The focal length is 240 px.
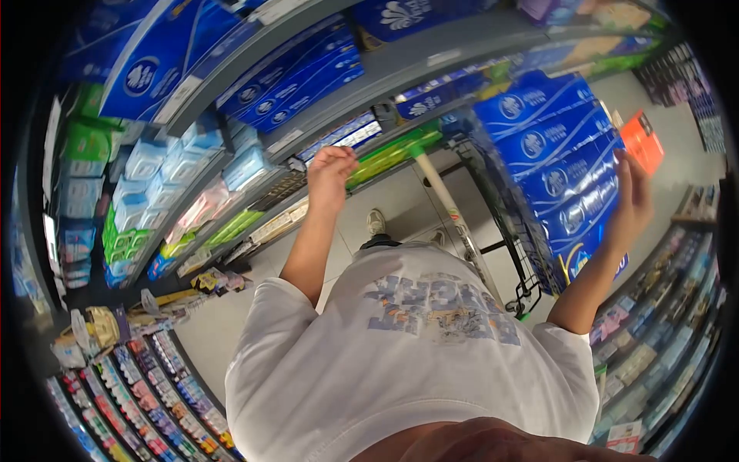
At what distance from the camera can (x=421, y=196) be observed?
4.587ft

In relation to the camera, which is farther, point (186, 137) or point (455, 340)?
point (186, 137)

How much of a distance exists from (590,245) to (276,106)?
77.9 centimetres

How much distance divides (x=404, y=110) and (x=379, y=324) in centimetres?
71.1

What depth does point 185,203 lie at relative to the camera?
0.498 m

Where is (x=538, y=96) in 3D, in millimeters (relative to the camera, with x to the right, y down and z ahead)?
(296, -248, 297)

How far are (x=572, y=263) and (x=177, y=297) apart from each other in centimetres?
149.5

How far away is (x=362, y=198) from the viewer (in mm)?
1460

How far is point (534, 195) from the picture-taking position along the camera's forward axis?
0.329 meters

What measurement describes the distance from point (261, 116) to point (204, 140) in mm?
168

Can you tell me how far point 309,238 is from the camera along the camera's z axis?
0.364 meters

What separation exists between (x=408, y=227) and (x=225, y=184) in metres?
1.081

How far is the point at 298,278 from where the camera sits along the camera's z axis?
0.370m

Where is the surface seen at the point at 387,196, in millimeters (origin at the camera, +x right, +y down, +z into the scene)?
(78, -230, 1442)

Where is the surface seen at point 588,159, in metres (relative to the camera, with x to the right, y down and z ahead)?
(0.400, -0.139, 0.290)

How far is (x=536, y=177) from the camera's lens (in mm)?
322

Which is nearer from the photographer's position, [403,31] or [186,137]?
[186,137]

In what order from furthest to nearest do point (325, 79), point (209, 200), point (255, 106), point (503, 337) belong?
point (209, 200), point (325, 79), point (255, 106), point (503, 337)

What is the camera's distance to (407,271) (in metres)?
0.360

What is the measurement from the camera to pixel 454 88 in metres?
0.708

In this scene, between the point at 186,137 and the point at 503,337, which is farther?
the point at 186,137

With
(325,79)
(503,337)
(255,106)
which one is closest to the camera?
(503,337)

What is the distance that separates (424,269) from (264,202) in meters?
0.830
